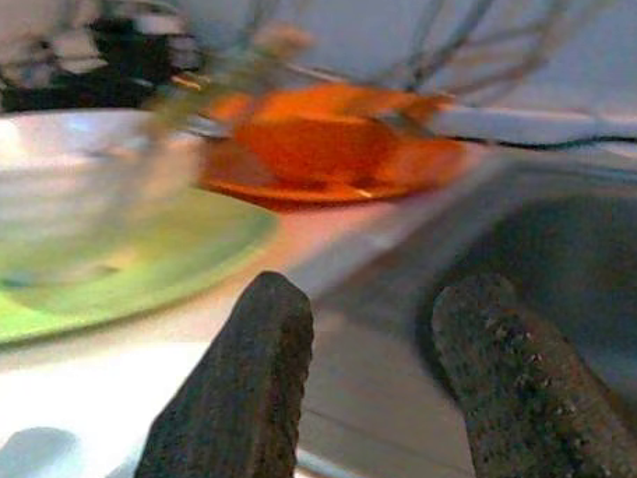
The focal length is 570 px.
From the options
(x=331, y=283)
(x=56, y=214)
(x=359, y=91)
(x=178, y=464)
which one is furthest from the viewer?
(x=359, y=91)

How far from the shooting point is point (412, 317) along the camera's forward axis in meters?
0.240

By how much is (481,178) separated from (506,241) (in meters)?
0.089

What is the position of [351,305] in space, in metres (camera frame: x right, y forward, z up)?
(0.014, 0.250, -0.030)

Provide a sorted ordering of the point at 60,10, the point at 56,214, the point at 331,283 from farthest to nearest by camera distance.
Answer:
the point at 60,10 > the point at 331,283 > the point at 56,214

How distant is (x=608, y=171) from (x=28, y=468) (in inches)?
17.78

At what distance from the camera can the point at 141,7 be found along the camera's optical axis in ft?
2.517

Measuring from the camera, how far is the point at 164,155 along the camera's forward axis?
0.245m

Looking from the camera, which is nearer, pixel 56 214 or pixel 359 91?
pixel 56 214

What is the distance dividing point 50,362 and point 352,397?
0.114m

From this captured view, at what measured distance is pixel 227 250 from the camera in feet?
0.920

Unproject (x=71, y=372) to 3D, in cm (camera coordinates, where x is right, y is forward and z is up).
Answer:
(-9.0, 20.5, -4.9)

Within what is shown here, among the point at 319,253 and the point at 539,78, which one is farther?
the point at 539,78

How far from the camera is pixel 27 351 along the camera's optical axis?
218mm

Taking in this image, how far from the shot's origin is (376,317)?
23.9 cm

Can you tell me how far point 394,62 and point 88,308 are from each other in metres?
0.443

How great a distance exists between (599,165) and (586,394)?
471mm

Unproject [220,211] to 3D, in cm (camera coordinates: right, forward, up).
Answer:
(-6.0, 34.5, 1.6)

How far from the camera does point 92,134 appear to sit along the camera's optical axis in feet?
1.100

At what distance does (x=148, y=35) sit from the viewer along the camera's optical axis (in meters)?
0.675

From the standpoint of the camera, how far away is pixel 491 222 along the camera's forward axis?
373mm

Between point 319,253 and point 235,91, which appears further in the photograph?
point 319,253

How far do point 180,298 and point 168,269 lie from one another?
0.055 ft
